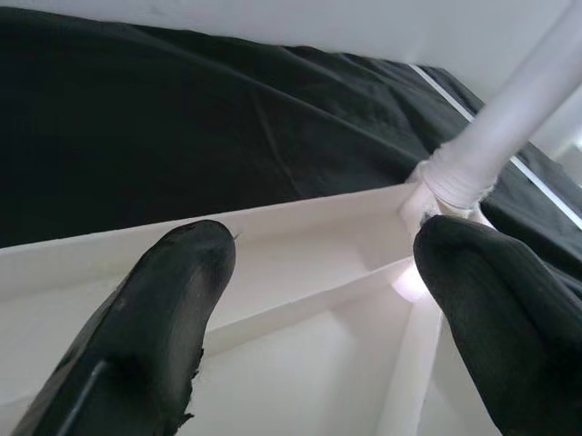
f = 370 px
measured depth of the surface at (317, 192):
33.2 cm
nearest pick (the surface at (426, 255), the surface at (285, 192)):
the surface at (426, 255)
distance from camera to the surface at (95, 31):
34.6 cm
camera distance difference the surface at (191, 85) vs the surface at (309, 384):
15.4 cm
